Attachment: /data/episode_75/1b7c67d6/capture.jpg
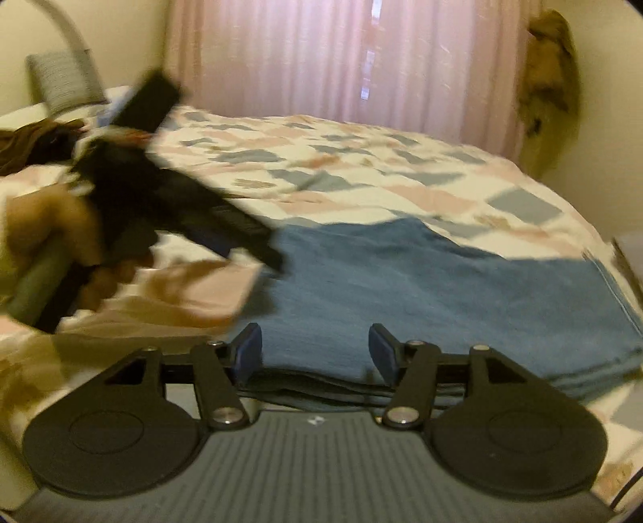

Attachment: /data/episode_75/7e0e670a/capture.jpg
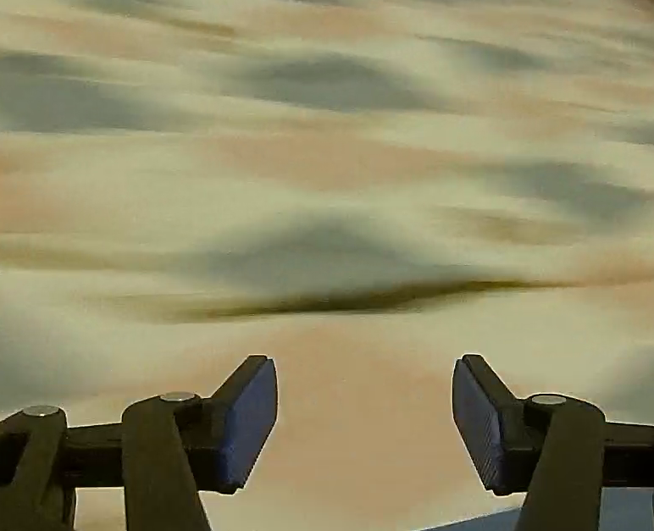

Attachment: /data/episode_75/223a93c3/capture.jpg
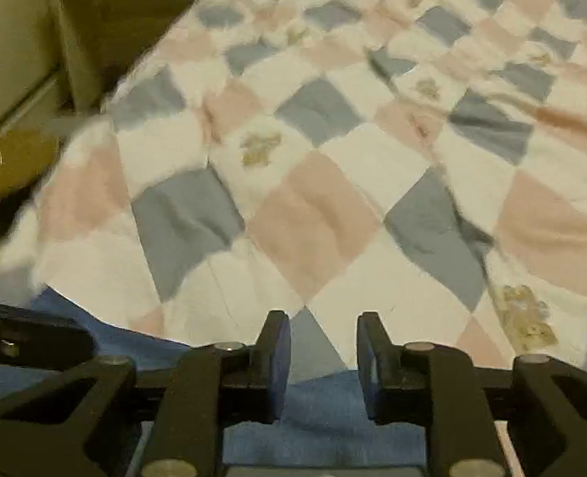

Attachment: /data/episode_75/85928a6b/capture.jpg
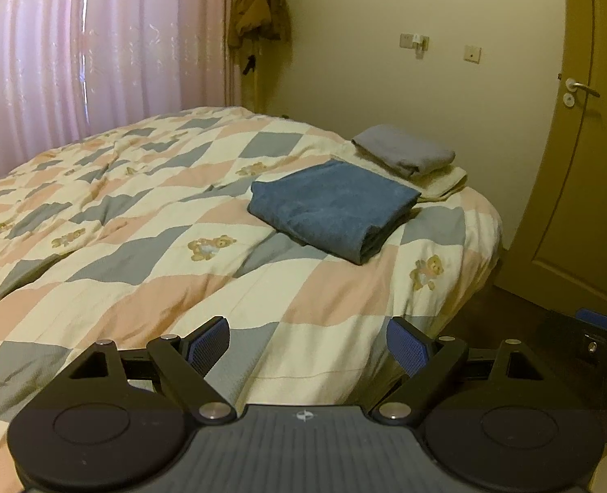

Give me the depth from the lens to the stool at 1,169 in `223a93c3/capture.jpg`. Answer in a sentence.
The stool at 1,169 in `223a93c3/capture.jpg` sits 92.4 centimetres from the camera.
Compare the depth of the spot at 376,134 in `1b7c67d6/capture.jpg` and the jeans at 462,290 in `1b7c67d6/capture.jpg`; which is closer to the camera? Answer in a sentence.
Of the spot at 376,134 in `1b7c67d6/capture.jpg` and the jeans at 462,290 in `1b7c67d6/capture.jpg`, the lower depth value goes to the jeans at 462,290 in `1b7c67d6/capture.jpg`.
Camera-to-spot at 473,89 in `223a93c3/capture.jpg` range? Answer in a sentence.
From where the picture was taken, the spot at 473,89 in `223a93c3/capture.jpg` is about 73.9 centimetres away.
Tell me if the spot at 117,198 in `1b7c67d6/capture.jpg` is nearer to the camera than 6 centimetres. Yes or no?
No
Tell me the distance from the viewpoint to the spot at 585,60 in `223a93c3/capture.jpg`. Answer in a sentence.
The range from the camera to the spot at 585,60 in `223a93c3/capture.jpg` is 85.0 centimetres.
